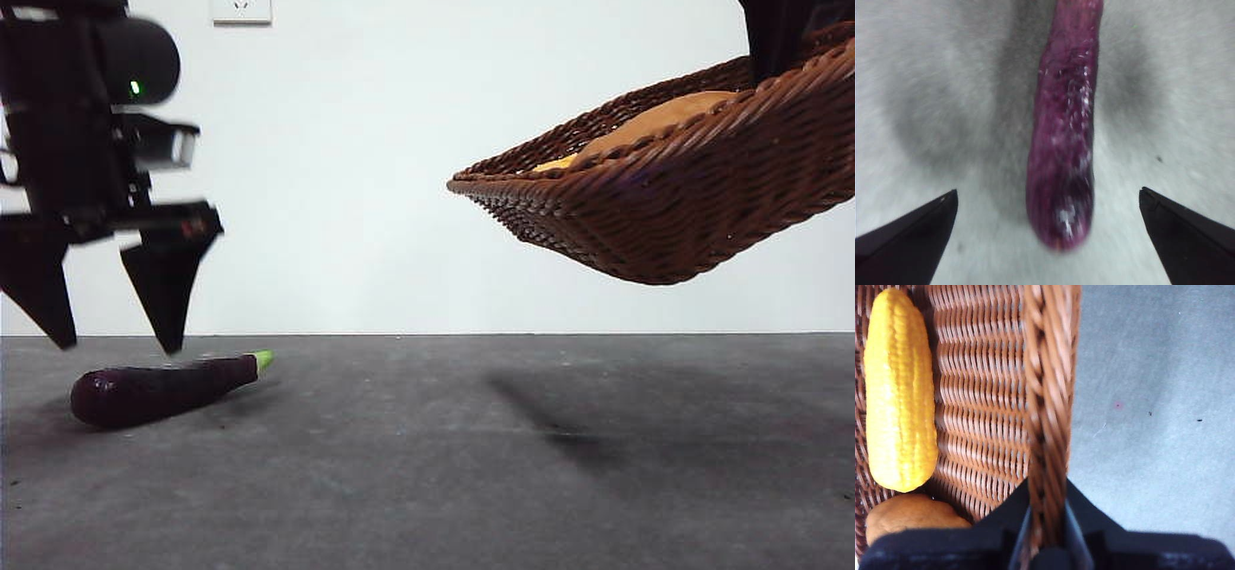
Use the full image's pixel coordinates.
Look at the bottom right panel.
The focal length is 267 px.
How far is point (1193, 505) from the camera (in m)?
0.318
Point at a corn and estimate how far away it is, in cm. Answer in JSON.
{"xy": [899, 392], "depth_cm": 17.9}
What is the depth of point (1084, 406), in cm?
32.1
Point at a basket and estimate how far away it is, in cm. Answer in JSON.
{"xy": [992, 404], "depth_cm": 17.4}
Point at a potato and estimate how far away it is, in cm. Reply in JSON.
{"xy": [909, 517], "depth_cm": 19.2}
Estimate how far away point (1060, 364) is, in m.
0.087
